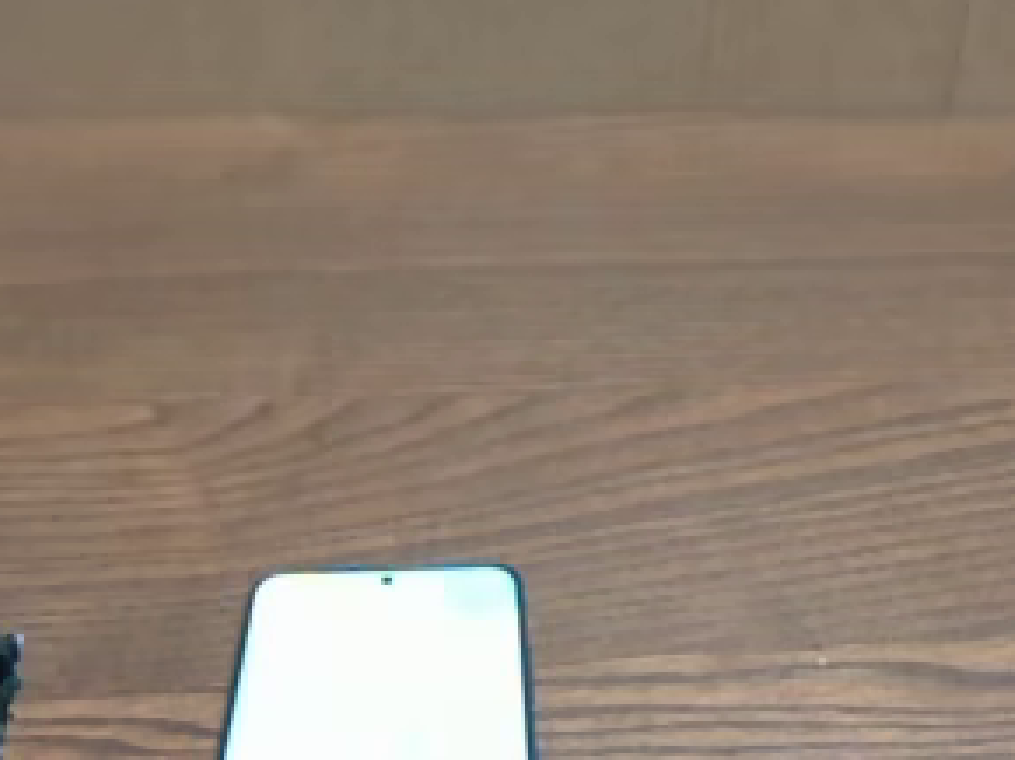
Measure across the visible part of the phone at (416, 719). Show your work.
True span: about 7.4 cm
Endpoints: (229, 719), (530, 719)
Span in the image = 530 - 229 = 301 px
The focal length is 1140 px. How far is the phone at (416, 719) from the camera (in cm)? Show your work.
Distance = focal length * true span / span in the image = 1140 * 7.4 / 301 = 28.0 cm
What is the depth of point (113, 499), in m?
0.354
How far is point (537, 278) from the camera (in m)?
0.479
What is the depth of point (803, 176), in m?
0.575
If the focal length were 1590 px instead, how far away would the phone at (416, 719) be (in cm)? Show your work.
Distance = focal length * true span / span in the image = 1590 * 7.4 / 301 = 39.1 cm
